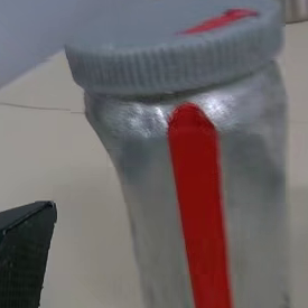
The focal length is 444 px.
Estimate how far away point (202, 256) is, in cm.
12.1
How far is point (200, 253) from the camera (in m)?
0.12
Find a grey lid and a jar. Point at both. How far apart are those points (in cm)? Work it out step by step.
Grey lid: at (176, 38), depth ≈ 9.8 cm
Jar: at (195, 241), depth ≈ 11.8 cm
Difference across the image ≈ 4.8 cm
Depth difference = 11.8 - 9.8 = 2.0 cm
Straight-line distance = √(difference across the image² + depth difference²) = √(4.8² + 2.0²) = 5.2 cm
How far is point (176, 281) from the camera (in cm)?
13.0
